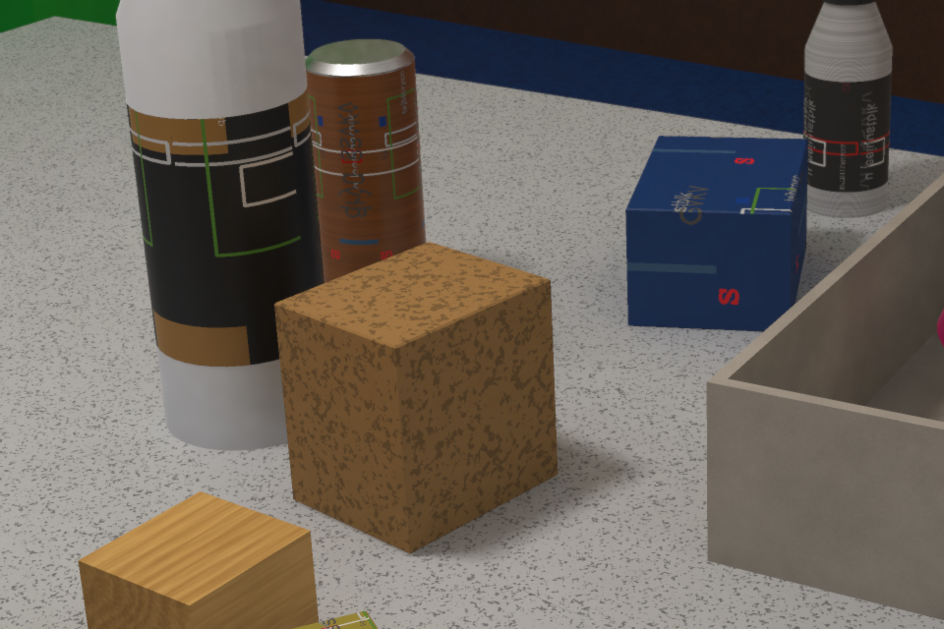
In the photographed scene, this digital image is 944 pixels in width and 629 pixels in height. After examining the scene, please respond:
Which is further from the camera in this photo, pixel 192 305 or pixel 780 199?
pixel 780 199

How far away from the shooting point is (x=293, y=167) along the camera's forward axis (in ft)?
2.705

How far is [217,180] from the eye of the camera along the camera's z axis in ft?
2.654

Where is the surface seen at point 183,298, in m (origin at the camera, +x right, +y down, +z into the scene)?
(-0.122, -0.007, 0.834)

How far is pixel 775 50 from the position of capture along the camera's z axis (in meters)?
3.724

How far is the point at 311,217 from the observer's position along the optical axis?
844mm

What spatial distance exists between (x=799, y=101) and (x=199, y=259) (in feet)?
9.435

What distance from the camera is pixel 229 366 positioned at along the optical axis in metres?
0.841

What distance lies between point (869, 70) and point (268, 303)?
387mm

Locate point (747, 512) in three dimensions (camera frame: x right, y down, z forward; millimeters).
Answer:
(102, 73, 733)

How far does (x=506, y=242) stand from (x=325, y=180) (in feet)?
0.514

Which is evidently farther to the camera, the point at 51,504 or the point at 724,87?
the point at 724,87

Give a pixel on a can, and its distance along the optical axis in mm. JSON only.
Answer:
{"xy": [365, 152], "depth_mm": 934}

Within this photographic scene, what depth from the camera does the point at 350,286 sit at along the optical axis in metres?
0.789

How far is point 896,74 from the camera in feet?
11.722

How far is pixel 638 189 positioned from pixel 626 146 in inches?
10.13

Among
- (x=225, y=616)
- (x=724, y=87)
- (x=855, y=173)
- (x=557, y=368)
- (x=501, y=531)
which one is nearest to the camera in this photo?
(x=225, y=616)

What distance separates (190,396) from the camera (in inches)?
33.61
